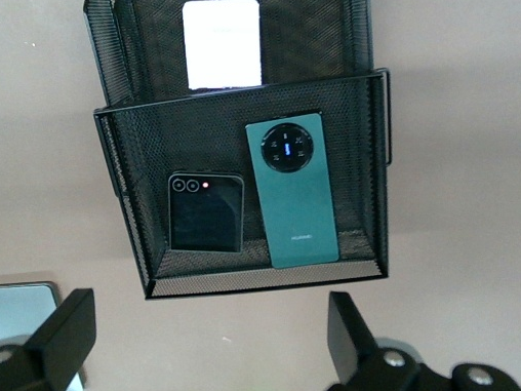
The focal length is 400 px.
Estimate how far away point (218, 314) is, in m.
0.591
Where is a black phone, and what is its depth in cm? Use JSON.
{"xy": [205, 201], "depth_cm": 42.2}
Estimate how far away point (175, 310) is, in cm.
59.2
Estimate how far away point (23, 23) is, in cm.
47.1
